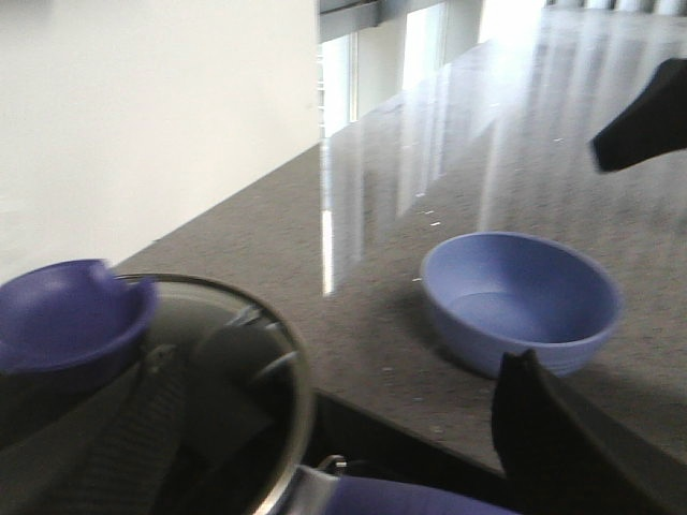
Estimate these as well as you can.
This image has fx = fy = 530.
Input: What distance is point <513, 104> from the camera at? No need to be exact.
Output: 37in.
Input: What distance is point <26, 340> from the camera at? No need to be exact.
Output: 7in.
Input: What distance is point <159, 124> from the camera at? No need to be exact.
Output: 20in.
